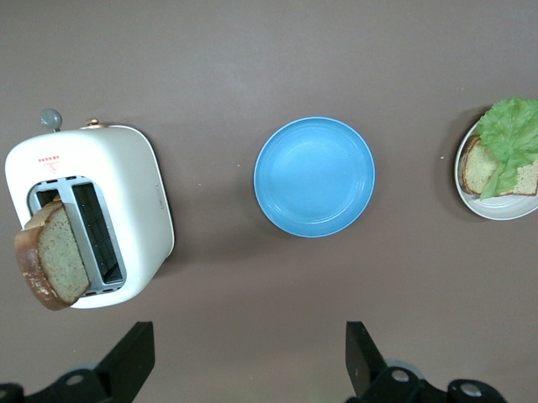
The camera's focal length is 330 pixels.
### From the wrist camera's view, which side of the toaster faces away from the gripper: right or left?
left

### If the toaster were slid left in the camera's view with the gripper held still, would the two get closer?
no

